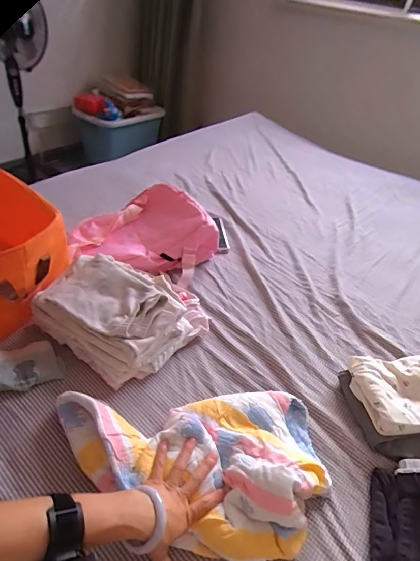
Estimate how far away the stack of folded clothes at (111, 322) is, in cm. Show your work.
Edge pixels: (65, 273), (169, 358)
True span ≈ 26.9 cm
Span in the image = √((169 - 65)² + (358 - 273)²) = 134 px
Focal length ≈ 370 px
Distance = focal length × true span / span in the image = 370 × 26.9 / 134 = 74.3 cm
